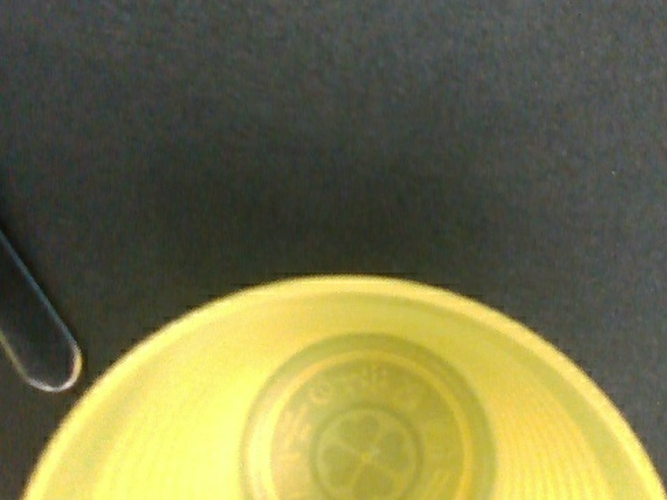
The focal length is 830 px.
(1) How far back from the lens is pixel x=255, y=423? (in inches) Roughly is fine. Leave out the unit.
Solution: 7
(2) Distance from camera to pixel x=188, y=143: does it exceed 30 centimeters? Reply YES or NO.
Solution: NO
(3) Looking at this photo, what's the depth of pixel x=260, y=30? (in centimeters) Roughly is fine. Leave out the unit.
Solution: 18
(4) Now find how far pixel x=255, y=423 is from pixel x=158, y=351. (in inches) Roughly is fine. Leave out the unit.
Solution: 3
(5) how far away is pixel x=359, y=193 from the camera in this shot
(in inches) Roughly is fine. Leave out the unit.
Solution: 7
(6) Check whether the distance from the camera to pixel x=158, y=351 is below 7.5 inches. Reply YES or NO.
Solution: YES
